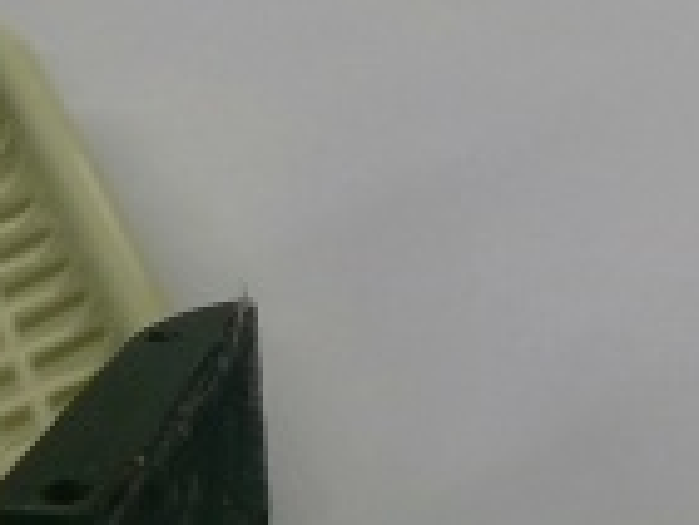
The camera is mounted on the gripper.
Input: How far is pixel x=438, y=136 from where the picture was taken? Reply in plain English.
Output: Around 9.3 inches.
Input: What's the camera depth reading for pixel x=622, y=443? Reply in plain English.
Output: I'd estimate 7.4 inches.
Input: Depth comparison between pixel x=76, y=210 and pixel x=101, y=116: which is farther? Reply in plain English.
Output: Pixel x=101, y=116 is farther.
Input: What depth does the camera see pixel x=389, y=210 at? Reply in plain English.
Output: Around 8.9 inches.
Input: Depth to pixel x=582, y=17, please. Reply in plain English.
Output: The camera is 10.1 inches from pixel x=582, y=17.
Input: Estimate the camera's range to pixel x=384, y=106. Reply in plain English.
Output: Looks like 9.6 inches.
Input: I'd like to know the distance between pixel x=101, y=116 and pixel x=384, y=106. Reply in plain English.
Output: About 2.5 inches, straight-line.
